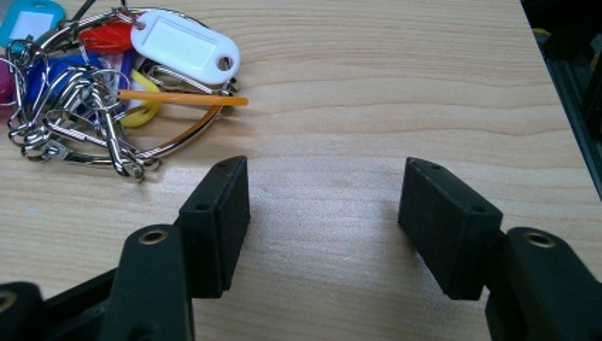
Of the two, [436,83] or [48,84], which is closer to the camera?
[48,84]

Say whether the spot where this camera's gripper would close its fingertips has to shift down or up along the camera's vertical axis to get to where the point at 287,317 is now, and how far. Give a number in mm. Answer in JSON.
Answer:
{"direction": "down", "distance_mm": 39}

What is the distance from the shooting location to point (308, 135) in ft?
0.419

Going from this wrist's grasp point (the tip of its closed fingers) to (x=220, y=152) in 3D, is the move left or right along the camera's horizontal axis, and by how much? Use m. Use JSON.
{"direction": "left", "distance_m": 0.040}

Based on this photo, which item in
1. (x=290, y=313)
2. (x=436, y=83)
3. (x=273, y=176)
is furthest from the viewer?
(x=436, y=83)

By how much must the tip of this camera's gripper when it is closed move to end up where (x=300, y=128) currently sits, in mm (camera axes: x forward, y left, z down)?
(17, 9, -24)

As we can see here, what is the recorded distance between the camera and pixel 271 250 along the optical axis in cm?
10.5

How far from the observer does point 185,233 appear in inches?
2.63

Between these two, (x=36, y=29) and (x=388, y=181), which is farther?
(x=36, y=29)

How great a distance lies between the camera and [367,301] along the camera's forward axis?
3.88 inches

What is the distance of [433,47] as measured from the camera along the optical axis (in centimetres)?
15.4

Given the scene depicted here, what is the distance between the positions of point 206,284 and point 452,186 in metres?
0.063

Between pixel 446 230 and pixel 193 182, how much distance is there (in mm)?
87

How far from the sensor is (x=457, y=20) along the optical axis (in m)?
0.165

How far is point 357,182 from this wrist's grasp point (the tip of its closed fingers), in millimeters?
14

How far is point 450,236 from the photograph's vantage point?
7.1cm

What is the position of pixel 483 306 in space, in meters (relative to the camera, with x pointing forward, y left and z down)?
(0.097, -0.058, 0.043)

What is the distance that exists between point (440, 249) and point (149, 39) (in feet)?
0.434

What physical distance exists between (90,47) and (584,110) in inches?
49.76

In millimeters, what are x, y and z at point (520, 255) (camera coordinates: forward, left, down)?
(59, -42, 16)

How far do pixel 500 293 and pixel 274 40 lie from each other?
0.459 ft

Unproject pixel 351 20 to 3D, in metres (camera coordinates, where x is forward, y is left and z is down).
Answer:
(0.164, -0.027, -0.080)

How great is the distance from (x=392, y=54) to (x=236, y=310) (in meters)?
0.132

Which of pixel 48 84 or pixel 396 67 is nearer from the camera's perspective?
pixel 48 84

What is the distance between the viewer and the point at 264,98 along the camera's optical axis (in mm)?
136

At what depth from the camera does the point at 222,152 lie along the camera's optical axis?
12.3cm

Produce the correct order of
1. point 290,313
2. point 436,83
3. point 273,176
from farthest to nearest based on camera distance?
point 436,83 > point 273,176 > point 290,313
